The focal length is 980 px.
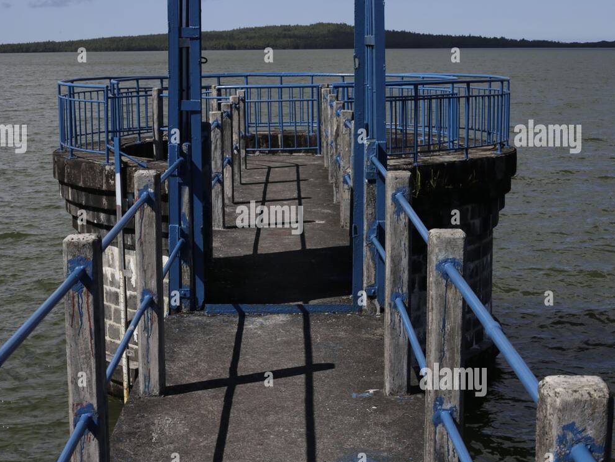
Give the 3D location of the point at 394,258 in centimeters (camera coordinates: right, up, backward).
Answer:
(54, -17, -605)

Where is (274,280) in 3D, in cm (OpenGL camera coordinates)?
(-33, -49, -961)

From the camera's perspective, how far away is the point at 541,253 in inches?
898

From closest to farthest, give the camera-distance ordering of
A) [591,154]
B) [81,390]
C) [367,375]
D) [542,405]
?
[542,405]
[81,390]
[367,375]
[591,154]

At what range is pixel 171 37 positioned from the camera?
25.9 ft

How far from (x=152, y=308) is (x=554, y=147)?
131 feet

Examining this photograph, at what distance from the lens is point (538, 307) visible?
18.2 m

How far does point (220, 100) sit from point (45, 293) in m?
5.09

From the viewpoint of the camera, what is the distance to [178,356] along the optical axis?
7057 millimetres

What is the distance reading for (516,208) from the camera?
28473mm

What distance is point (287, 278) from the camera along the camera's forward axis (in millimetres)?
9673

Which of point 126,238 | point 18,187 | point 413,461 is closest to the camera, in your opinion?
point 413,461

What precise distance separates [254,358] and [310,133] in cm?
1462

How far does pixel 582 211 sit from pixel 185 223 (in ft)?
71.2

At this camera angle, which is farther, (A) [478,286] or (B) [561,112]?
(B) [561,112]

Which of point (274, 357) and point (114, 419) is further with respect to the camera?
point (114, 419)

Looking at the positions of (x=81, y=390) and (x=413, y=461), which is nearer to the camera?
(x=81, y=390)

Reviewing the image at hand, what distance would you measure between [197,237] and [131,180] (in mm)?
2955

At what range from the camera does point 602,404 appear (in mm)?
2438

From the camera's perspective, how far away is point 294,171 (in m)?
17.9

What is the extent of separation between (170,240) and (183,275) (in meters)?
0.33

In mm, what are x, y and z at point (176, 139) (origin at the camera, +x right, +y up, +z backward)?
(-1049, 728, -7798)

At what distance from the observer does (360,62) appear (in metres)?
8.42
